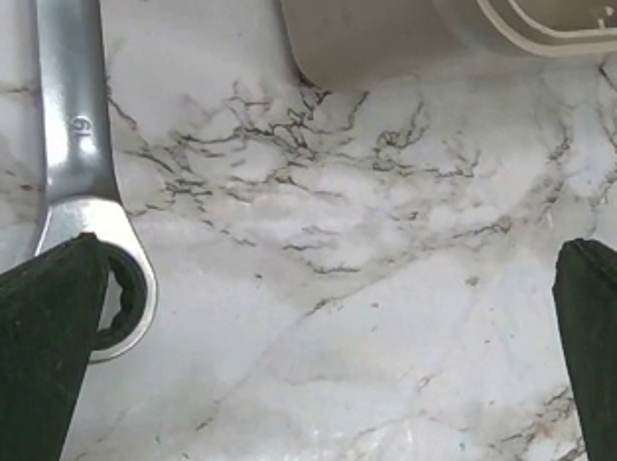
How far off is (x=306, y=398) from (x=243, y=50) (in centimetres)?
11.5

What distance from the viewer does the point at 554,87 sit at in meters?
0.325

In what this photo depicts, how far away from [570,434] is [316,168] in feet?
0.504

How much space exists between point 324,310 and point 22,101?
0.113m

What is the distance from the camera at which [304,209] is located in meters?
0.259

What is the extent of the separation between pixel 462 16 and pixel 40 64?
121mm

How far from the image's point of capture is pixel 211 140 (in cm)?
24.4

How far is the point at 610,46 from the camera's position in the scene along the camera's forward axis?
6.90 inches

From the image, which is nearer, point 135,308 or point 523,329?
point 135,308

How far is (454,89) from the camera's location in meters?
0.296

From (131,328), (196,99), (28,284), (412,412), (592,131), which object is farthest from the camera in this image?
(592,131)

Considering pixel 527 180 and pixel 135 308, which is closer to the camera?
pixel 135 308

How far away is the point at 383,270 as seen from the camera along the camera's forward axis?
0.893 ft

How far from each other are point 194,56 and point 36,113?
0.170 feet

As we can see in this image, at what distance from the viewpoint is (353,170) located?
0.269m

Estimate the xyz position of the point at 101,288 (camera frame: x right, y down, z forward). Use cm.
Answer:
(-4.0, 1.1, 15.4)

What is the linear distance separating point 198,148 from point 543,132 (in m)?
0.155

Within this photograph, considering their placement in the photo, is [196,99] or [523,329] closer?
[196,99]

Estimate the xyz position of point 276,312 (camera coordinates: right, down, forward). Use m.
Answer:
(-0.010, 0.026, 0.251)

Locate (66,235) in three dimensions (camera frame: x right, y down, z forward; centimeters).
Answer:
(-6.6, 0.1, 21.6)

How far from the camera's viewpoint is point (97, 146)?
0.728 feet

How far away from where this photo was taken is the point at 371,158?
0.274 m

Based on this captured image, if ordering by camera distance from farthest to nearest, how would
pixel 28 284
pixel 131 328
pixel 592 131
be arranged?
pixel 592 131
pixel 131 328
pixel 28 284
